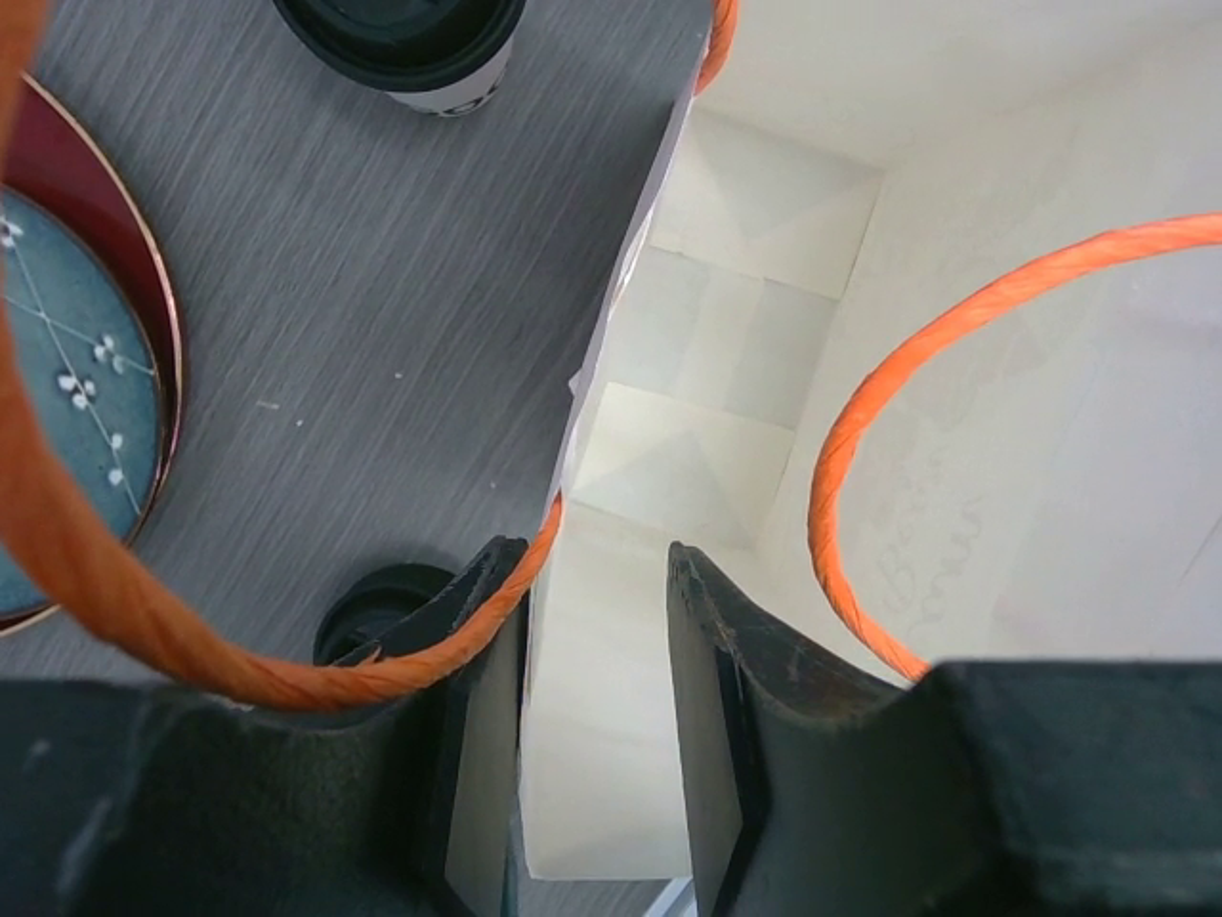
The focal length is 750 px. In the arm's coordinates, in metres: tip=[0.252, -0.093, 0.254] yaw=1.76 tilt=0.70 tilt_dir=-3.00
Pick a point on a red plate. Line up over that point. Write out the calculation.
Red plate: at (58, 167)
Spot straight below the gripper: (583, 415)
Error right in the picture ≈ -0.239 m
Error up in the picture ≈ 0.118 m
Picture right, in the arm's axes = (cos(yaw), sin(yaw)) = (cos(1.76), sin(1.76)) = (-0.188, 0.982)
Picture up, in the arm's axes = (-sin(yaw), cos(yaw)) = (-0.982, -0.188)
Move = error right × picture right + error up × picture up = -0.239 × (-0.188, 0.982) + 0.118 × (-0.982, -0.188) = (-0.071, -0.257) m
New position = tip + move = (0.252, -0.093) + (-0.071, -0.257) = (0.181, -0.350) m
Distance to move = √((-0.071)² + (-0.257)²) = 0.267 m
Lined up before moving (within 0.02 m)? 0.267 ≥ 0.02, so no
